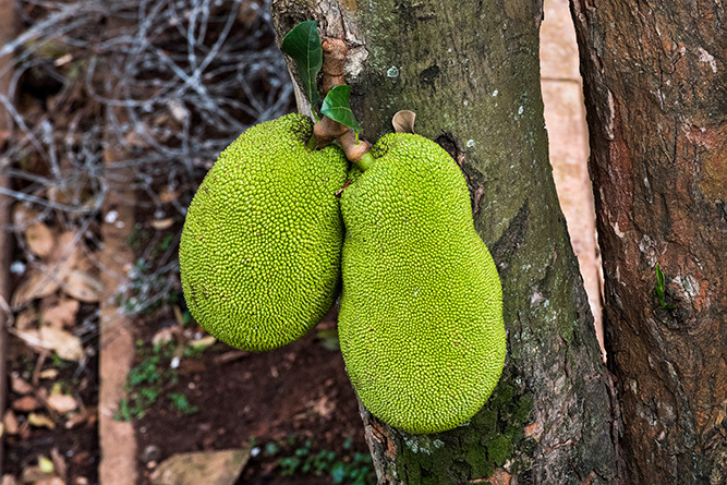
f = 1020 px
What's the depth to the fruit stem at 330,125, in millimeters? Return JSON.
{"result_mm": 1234}

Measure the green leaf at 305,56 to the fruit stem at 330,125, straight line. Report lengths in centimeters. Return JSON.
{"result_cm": 9.9}

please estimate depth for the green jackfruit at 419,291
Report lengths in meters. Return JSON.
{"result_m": 1.235}

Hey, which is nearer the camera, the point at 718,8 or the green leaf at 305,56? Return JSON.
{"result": "green leaf at 305,56"}

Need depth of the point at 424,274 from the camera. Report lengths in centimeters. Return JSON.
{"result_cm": 123.2}

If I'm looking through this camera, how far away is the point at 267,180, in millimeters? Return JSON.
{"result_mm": 1253}

